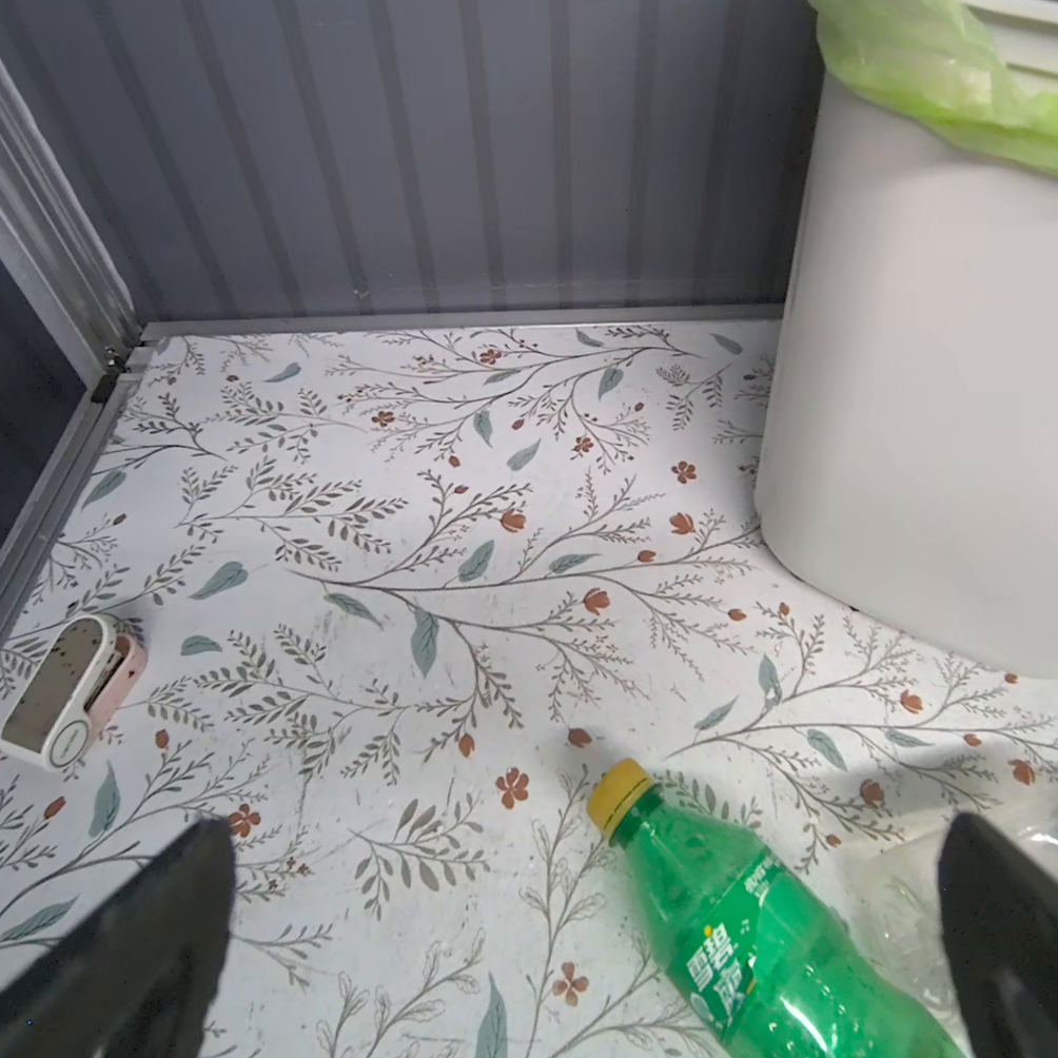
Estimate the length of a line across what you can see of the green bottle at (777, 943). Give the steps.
True size ≈ 5.9 cm
Edge pixels: (700, 1017), (822, 901)
Size in the image = √((822 - 700)² + (1017 - 901)²) = 168 px
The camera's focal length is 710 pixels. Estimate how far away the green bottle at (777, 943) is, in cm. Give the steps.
Distance = focal length × true size / size in the image = 710 × 5.9 / 168 = 24.9 cm
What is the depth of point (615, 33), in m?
0.46
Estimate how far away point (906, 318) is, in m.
0.26
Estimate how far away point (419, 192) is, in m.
0.53
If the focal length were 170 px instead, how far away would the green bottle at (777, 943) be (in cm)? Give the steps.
Distance = focal length × true size / size in the image = 170 × 5.9 / 168 = 6.0 cm
